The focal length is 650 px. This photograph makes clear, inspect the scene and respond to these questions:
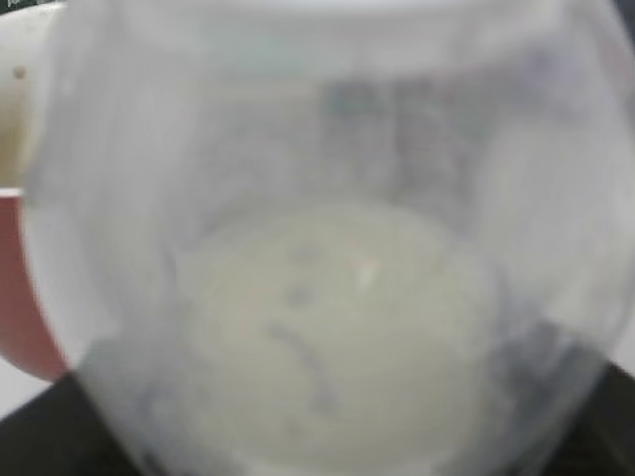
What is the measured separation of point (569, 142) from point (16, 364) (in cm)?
20.3

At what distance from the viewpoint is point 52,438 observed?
0.241 ft

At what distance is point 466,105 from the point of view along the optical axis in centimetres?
25.8

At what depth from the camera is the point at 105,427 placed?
0.075 m

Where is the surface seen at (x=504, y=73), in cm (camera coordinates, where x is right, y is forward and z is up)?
(7.9, 26.6, 6.9)

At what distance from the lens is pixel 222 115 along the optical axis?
254mm

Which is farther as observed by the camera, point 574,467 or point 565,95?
point 565,95

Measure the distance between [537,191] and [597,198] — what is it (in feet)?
0.069

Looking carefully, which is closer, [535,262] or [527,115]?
[535,262]

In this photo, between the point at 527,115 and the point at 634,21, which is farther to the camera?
the point at 527,115

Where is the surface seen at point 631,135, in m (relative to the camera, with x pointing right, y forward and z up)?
(0.123, 0.247, 0.040)

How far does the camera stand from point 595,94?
0.846 feet

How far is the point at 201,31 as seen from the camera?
28.2 cm

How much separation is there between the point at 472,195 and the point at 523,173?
0.073 ft

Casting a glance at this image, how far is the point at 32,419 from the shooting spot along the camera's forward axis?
78 mm

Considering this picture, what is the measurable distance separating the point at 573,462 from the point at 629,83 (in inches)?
9.03

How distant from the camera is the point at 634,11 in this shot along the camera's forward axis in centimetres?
20.9
